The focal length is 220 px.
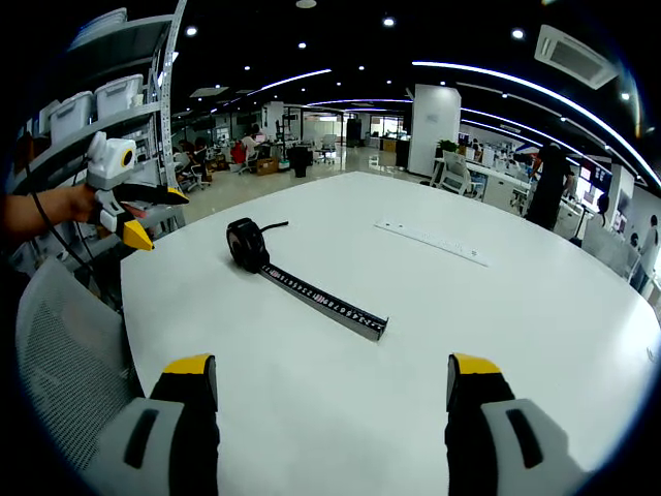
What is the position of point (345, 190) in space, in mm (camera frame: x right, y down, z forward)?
(44, -243, 806)

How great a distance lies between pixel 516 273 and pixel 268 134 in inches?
241.27

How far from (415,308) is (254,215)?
49.6 centimetres

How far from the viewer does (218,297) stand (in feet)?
1.027

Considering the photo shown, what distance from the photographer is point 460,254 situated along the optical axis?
43.1 cm

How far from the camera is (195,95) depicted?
3.531m

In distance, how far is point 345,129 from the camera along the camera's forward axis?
540.6 cm

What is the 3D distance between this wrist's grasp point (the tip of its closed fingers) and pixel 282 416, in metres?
0.122

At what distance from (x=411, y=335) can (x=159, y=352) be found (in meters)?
0.348

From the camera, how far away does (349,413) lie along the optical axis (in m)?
0.176

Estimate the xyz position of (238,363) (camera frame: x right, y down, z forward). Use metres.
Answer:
(-0.114, 0.129, 0.219)

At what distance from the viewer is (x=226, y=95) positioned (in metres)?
4.184

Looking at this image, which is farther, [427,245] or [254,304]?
[427,245]

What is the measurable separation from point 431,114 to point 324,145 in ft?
9.551

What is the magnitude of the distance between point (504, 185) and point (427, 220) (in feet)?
8.863

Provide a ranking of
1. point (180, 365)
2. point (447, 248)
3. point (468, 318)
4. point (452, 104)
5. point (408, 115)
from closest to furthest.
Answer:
point (180, 365), point (468, 318), point (447, 248), point (452, 104), point (408, 115)

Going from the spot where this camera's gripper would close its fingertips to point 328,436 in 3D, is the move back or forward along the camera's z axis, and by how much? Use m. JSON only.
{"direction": "forward", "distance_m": 0.029}

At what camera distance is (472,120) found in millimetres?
4304

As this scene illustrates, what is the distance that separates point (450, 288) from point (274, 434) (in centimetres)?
34.0

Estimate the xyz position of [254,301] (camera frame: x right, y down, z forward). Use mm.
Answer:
(-120, 71, 311)

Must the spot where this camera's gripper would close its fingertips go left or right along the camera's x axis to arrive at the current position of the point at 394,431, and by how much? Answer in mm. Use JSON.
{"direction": "right", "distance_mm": 55}

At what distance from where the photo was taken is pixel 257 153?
454.8 centimetres

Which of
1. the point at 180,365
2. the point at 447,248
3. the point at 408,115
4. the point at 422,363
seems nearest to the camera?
the point at 180,365

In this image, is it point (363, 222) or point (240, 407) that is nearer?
point (240, 407)

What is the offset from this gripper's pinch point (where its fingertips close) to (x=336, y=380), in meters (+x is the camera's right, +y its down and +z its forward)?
(-0.001, 0.076, 0.085)

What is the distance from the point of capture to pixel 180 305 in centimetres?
28.9

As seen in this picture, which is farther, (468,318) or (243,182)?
(243,182)
